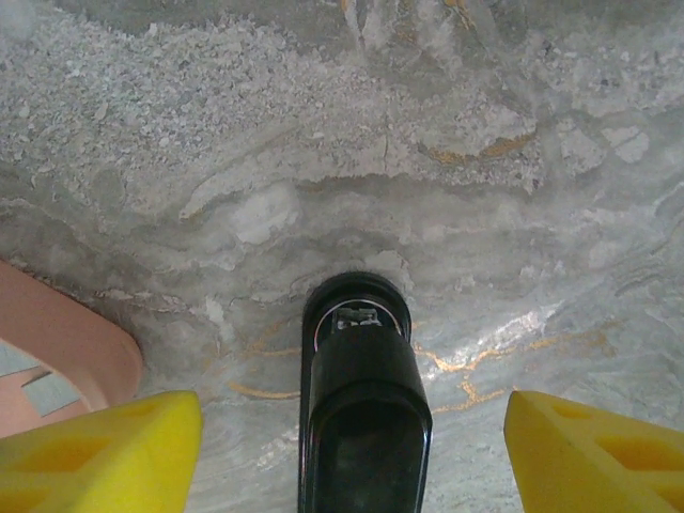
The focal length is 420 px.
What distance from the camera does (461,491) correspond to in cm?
16.2

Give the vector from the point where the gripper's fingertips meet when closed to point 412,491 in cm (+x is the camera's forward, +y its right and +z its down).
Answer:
(0.1, 1.3, 1.8)

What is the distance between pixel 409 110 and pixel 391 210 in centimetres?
3.2

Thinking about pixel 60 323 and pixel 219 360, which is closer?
pixel 60 323

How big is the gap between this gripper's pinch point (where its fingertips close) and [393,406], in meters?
0.011

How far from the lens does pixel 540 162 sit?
0.461 ft

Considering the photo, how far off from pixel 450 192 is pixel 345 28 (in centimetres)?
6.2

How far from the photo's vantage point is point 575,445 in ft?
0.215

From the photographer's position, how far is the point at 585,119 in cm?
13.9

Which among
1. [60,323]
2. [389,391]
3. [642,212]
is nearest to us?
[389,391]

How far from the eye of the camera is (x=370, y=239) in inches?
5.58

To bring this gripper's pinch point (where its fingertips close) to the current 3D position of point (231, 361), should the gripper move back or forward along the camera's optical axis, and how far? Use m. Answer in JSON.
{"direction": "forward", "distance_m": 0.054}

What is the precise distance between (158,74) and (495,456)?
0.179 meters

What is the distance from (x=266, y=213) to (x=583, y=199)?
0.108 m

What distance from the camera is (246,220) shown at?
0.138 metres

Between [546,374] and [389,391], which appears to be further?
[546,374]

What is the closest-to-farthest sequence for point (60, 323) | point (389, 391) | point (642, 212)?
point (389, 391) < point (60, 323) < point (642, 212)

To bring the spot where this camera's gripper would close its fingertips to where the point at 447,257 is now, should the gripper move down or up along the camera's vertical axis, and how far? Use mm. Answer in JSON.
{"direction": "up", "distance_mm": 35}

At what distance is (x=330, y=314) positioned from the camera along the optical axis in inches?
5.12

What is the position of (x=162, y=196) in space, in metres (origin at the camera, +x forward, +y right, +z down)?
(0.135, -0.059, -0.020)

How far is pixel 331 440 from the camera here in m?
0.087

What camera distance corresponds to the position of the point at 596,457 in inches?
2.43

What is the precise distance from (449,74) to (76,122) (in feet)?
0.387

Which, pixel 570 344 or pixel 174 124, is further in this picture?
pixel 570 344

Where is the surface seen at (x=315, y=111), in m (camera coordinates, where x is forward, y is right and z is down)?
(0.133, -0.010, -0.046)

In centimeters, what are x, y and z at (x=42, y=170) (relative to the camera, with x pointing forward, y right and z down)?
(13.1, -9.6, -2.7)

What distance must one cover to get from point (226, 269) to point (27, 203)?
6.6 centimetres
